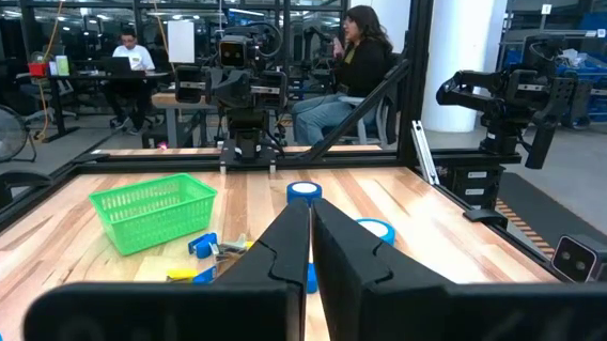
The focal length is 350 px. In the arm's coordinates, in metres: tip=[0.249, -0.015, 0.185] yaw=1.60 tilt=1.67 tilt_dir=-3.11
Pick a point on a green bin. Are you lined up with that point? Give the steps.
Green bin: at (156, 216)
Where the gripper would land, going straight down: below the picture
Offset right in the picture ~ -0.171 m
Offset up in the picture ~ 0.310 m
Picture right, in the arm's axes = (cos(yaw), sin(yaw)) = (cos(1.60), sin(1.60)) = (-0.029, 1.000)
Picture up, in the arm's axes = (-sin(yaw), cos(yaw)) = (-1.000, -0.029)
Move = offset right * picture right + offset up * picture up = -0.171 * (-0.029, 1.000) + 0.310 * (-1.000, -0.029) = (-0.305, -0.180) m
New position = tip + move = (0.249, -0.015) + (-0.305, -0.180) = (-0.056, -0.195) m
Length of the move = sqrt((-0.305)**2 + (-0.180)**2) = 0.354 m
Lined up (within 0.02 m)? 0.354 >= 0.02, so no
